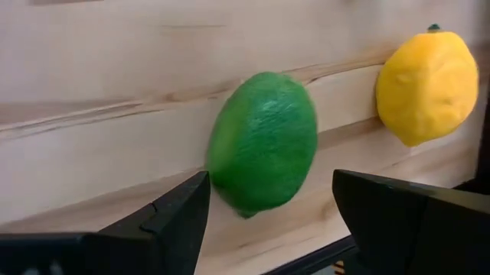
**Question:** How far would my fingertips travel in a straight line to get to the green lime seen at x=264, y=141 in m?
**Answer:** 0.02

